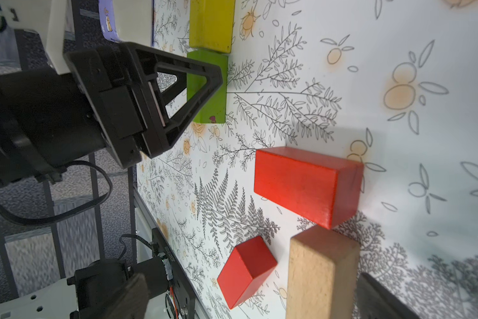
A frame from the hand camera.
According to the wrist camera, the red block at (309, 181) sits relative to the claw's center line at 29 mm up.
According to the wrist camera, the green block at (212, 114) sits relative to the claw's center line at 33 mm up.
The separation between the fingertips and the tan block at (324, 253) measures 44 mm.
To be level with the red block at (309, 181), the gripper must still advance 35 mm.
